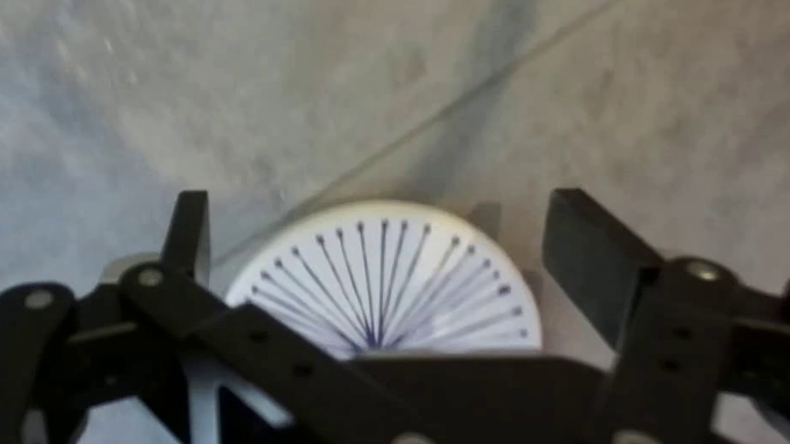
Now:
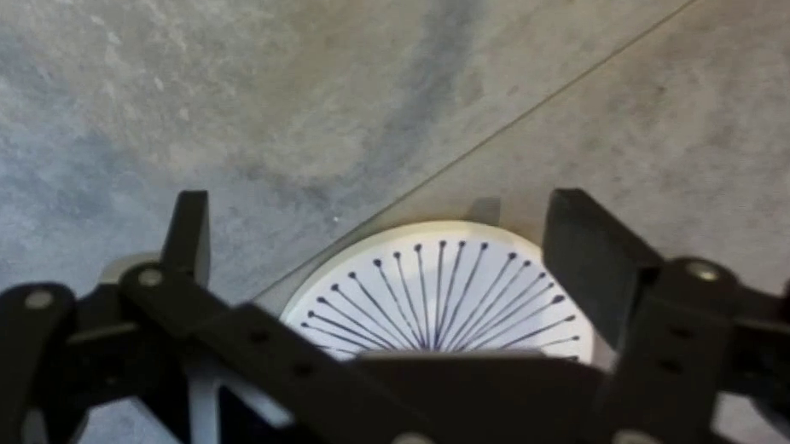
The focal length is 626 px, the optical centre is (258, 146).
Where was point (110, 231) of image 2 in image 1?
[60, 193]
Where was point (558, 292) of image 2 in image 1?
[505, 280]
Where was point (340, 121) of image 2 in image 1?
[285, 93]
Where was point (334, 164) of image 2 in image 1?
[279, 137]
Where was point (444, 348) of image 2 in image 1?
[390, 335]
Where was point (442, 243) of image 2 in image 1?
[384, 223]
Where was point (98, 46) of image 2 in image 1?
[50, 8]
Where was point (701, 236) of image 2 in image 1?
[657, 232]
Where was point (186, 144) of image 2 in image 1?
[134, 109]
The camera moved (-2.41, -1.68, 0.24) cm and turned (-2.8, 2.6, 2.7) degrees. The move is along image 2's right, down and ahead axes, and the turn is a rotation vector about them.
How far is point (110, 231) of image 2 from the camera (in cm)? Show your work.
Match in image 1: (60, 193)
Lens distortion: small
Without the rotation = (60, 193) rotated by (2.8, -2.6, -2.7) degrees = (31, 173)
Disparity in x = 31 - 110 = -79 px
Pixels from centre = 31 - 258 = -227 px
Depth = (focal length · move right - pixels from centre · move ahead) / disparity = (626 · (-2.41) - (-227) · 0.24) / (-79) = (-1508.66 - (-54.48)) / (-79) = -1454.18 / (-79) = 18.4 cm
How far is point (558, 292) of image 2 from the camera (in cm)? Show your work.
Match in image 1: (505, 280)
Lens distortion: small
Without the rotation = (505, 280) rotated by (2.8, -2.6, -2.7) degrees = (476, 236)
Disparity in x = 476 - 558 = -82 px
Pixels from centre = 476 - 258 = 218 px
Depth = (focal length · move right - pixels from centre · move ahead) / disparity = (626 · (-2.41) - 218 · 0.24) / (-82) = (-1508.66 - 52.32) / (-82) = -1560.98 / (-82) = 19.0 cm
